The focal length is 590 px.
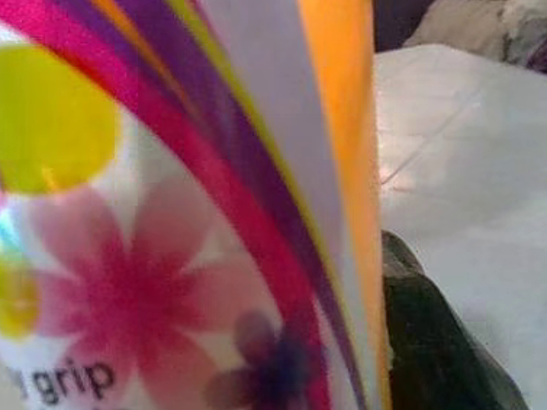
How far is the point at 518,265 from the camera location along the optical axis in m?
0.276

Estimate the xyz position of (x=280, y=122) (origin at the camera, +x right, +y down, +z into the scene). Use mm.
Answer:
(1, -7, 51)

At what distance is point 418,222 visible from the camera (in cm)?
32.6

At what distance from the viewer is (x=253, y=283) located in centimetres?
5.3

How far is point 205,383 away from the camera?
0.053 m

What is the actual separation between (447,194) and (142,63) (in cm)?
32.9

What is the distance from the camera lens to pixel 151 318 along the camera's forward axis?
0.051m

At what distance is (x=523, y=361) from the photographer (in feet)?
0.713

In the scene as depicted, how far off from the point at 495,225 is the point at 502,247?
0.91 inches

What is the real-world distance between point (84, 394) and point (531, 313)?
0.226 meters

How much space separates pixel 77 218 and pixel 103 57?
13 millimetres

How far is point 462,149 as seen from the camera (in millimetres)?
419

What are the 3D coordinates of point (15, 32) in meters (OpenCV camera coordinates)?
(-0.019, -0.013, 0.043)

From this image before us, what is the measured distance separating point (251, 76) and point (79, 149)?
15 millimetres

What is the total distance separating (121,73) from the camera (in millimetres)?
45

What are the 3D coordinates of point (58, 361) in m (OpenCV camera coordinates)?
(-0.019, 0.014, 0.052)

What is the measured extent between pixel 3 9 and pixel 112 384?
1.28 inches

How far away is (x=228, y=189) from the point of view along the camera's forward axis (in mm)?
50
